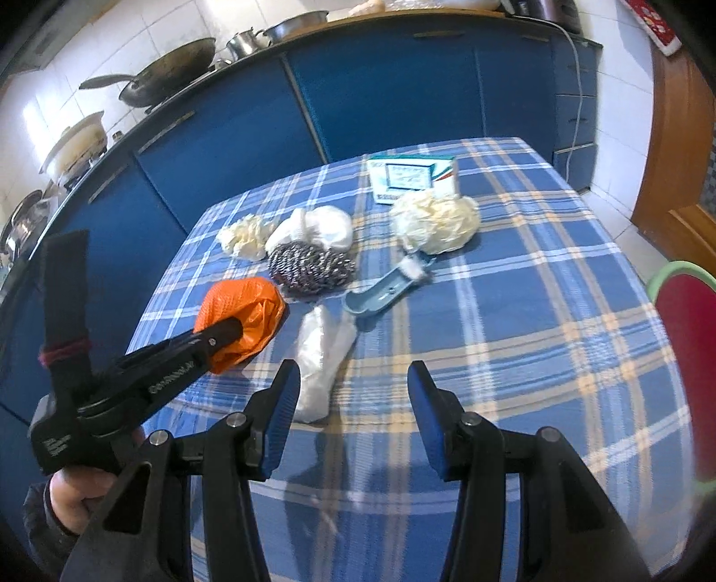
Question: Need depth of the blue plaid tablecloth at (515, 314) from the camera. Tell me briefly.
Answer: Maybe 0.158m.

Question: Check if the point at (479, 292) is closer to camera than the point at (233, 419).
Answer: No.

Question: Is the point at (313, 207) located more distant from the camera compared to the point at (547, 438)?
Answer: Yes.

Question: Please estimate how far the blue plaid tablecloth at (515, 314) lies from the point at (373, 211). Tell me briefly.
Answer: 0.176m or so.

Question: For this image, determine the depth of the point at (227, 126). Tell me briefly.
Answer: The depth is 0.445m.

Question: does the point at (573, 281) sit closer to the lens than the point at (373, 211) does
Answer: Yes.

